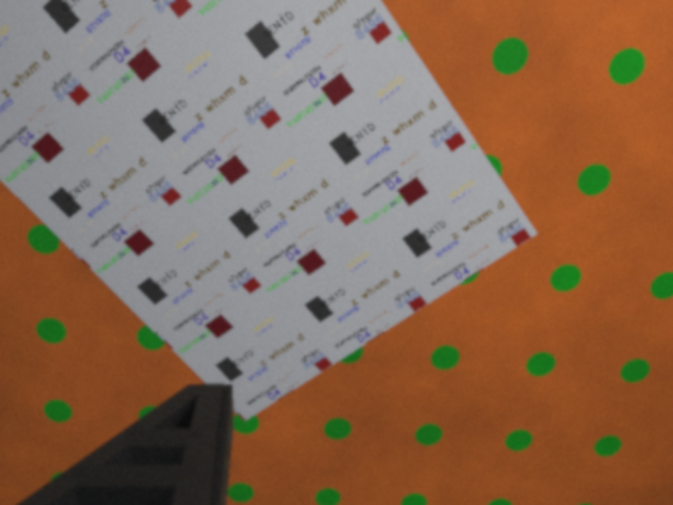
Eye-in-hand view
Comparing how far point (90, 357) and point (298, 43) are from the camera, the farther is point (90, 357).
Comparing how far point (592, 402) and point (575, 162) are from the camera, the farther is point (592, 402).
The estimated depth of point (34, 281) from the camera is 0.386m.
